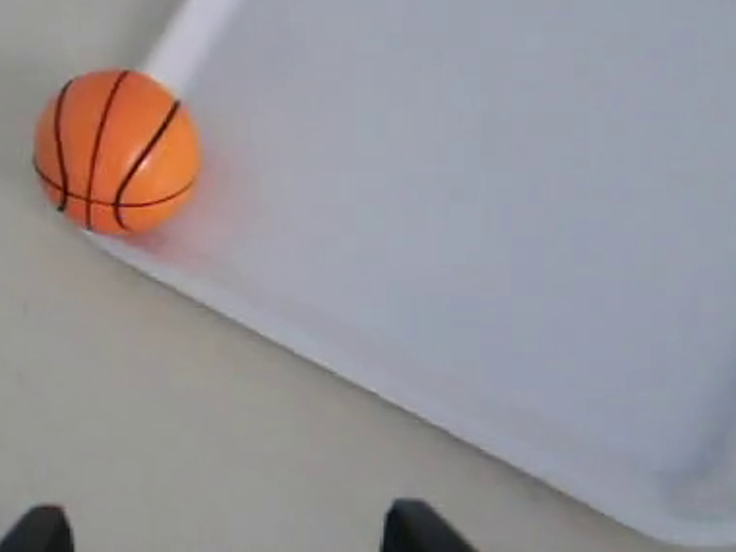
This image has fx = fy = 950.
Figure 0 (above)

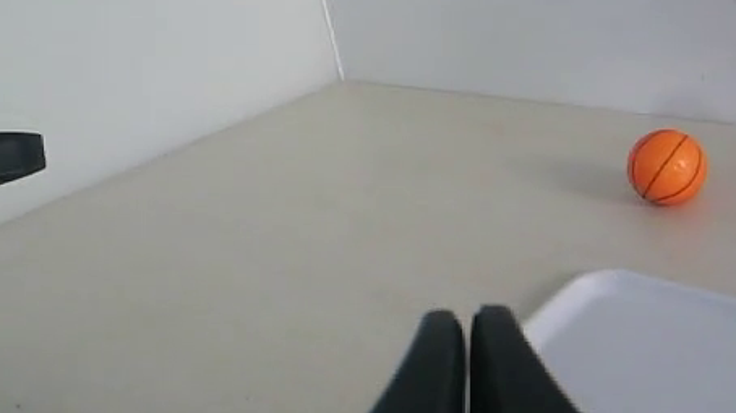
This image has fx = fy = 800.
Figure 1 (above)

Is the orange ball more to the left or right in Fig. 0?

left

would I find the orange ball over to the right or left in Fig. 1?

right

